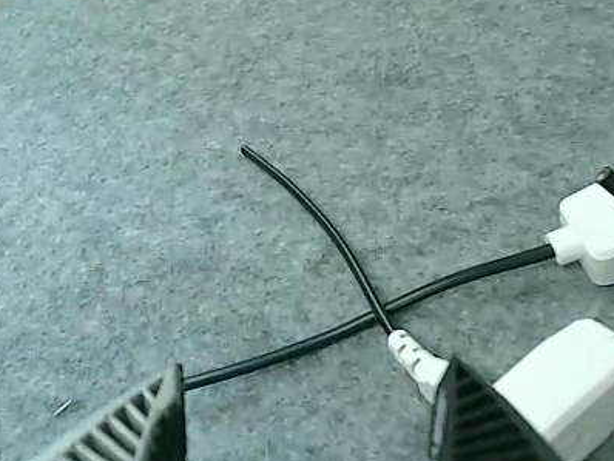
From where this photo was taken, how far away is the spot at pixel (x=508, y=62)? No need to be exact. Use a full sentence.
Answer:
Measured from the camera, the spot at pixel (x=508, y=62) is 31 centimetres away.
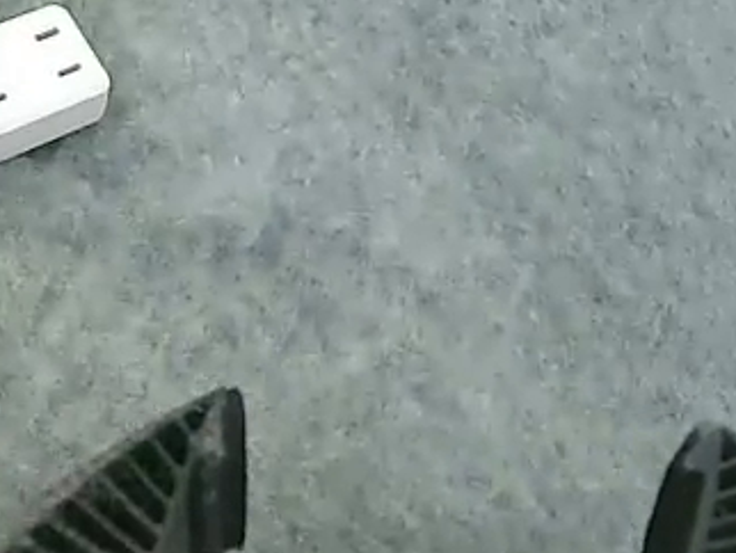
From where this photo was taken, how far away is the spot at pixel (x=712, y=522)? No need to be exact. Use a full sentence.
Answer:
Measured from the camera, the spot at pixel (x=712, y=522) is 11 centimetres away.
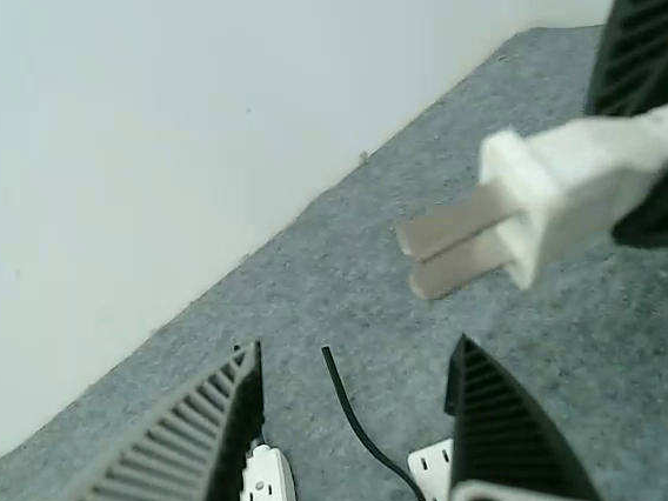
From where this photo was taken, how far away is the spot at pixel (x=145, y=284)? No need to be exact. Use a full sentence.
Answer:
Measured from the camera, the spot at pixel (x=145, y=284) is 52 centimetres away.
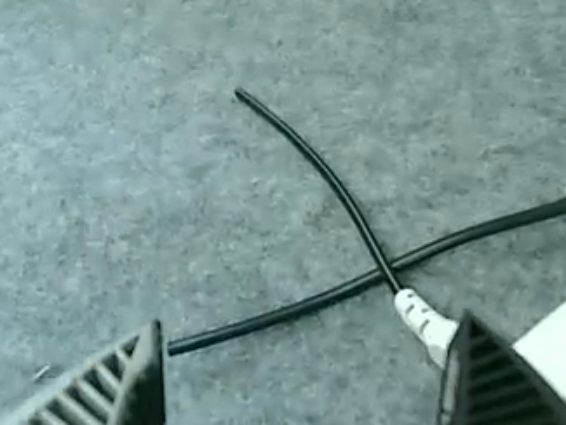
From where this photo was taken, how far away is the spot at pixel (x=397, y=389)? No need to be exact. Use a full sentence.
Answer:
Measured from the camera, the spot at pixel (x=397, y=389) is 23 centimetres away.
